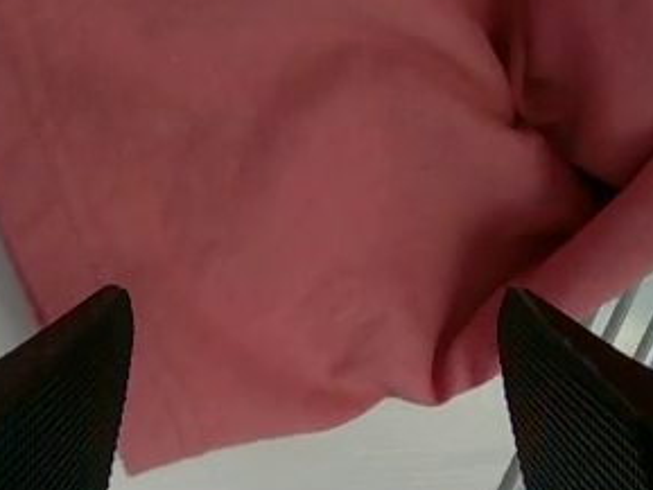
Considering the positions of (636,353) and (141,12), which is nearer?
(141,12)

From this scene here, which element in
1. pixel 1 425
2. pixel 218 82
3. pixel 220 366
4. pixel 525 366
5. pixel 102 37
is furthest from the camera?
pixel 220 366

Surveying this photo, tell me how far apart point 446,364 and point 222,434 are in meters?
0.075

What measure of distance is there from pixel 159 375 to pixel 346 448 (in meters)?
0.088

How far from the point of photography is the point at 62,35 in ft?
0.591

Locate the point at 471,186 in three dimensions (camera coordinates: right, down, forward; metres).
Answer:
(0.042, -0.017, 0.256)

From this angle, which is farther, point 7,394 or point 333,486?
point 333,486

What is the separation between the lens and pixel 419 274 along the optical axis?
0.890 feet

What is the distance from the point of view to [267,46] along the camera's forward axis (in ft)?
0.683

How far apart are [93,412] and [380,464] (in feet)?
0.648

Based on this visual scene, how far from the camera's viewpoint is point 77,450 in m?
0.122

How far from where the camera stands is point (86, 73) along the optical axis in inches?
7.37

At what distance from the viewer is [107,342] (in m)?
0.138

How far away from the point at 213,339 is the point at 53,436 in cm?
12.8

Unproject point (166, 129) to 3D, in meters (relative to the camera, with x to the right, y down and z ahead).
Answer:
(-0.037, -0.027, 0.204)

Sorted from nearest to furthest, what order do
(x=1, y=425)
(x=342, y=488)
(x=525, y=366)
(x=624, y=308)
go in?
(x=1, y=425), (x=525, y=366), (x=342, y=488), (x=624, y=308)

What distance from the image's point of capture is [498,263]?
0.272 m

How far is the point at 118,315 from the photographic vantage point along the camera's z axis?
0.477 feet

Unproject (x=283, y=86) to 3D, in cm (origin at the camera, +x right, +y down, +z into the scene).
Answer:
(-1.0, -3.9, 21.5)

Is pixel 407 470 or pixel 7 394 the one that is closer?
pixel 7 394

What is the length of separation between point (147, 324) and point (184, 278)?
0.014m

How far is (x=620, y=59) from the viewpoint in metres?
0.216

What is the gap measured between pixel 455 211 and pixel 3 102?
0.437 feet
